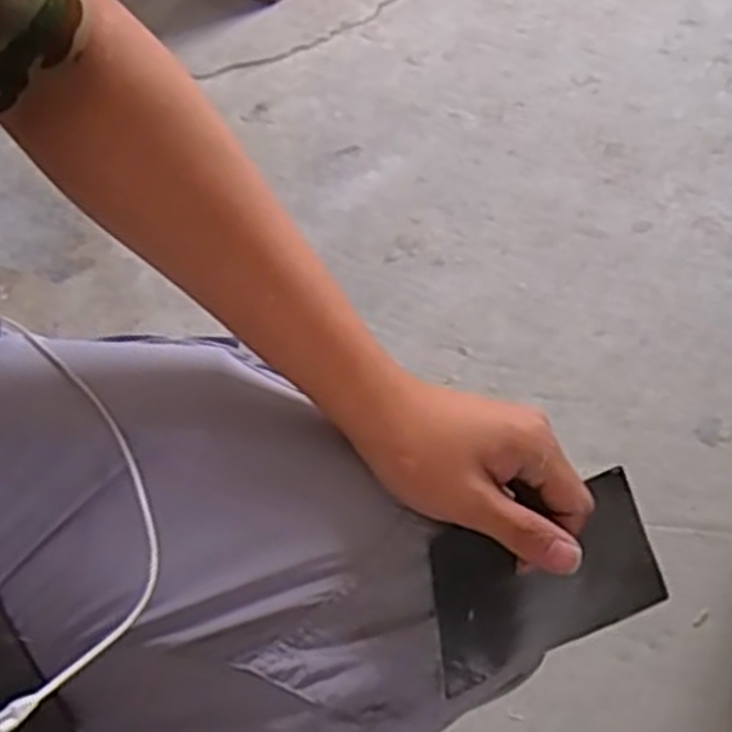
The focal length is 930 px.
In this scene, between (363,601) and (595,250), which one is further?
(595,250)

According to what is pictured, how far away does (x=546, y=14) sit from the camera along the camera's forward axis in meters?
1.31

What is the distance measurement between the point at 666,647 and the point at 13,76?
0.60 m

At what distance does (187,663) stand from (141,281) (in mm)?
657

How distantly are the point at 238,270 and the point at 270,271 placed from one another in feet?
0.05

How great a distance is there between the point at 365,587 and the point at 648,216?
27.39 inches

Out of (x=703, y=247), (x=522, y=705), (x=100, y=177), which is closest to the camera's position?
(x=100, y=177)

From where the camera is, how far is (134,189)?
0.43 m

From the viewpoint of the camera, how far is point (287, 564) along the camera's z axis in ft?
1.50

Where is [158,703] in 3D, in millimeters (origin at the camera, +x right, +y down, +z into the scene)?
(-98, 160, 456)

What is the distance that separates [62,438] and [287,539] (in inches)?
4.71

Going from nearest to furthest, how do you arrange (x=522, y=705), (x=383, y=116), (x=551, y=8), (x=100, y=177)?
(x=100, y=177), (x=522, y=705), (x=383, y=116), (x=551, y=8)

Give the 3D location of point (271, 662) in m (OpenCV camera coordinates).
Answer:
(-0.044, 0.140, 0.450)

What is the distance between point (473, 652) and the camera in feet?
1.53

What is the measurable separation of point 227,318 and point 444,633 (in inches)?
7.53

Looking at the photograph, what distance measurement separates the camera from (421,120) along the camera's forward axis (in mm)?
1177

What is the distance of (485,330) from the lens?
3.042 feet

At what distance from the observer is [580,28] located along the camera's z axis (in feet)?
4.17

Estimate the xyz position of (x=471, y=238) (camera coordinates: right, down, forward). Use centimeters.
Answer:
(11.8, -14.2, 101.4)

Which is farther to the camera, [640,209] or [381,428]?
[640,209]

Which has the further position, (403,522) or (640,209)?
(640,209)

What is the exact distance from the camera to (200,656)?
450mm

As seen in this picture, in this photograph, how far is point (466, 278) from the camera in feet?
3.20
